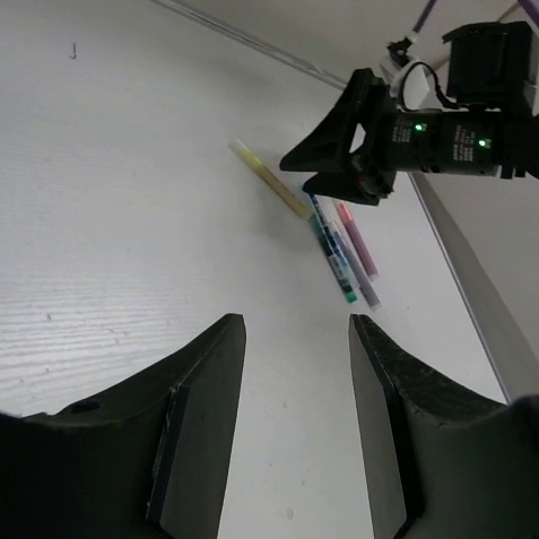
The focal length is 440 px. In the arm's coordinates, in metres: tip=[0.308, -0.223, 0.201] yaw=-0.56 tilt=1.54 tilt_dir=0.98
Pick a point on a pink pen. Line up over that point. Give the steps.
Pink pen: pixel (363, 257)
Where the gripper would land: (89, 444)
Error right in the image ≈ 0.258 m
Error up in the image ≈ 0.276 m
Image right, in the arm's axes = (cos(yaw), sin(yaw)) = (cos(-0.56), sin(-0.56)) = (0.847, -0.531)
Image up, in the arm's axes = (-sin(yaw), cos(yaw)) = (0.531, 0.847)
Move = error right * image right + error up * image up = 0.258 * (0.847, -0.531) + 0.276 * (0.531, 0.847) = (0.365, 0.097) m
Target = tip + move = (0.308, -0.223) + (0.365, 0.097) = (0.673, -0.126) m
Length of the move = sqrt(0.365^2 + 0.097^2) = 0.378 m
Lined up before moving (within 0.02 m)? 0.378 >= 0.02, so no
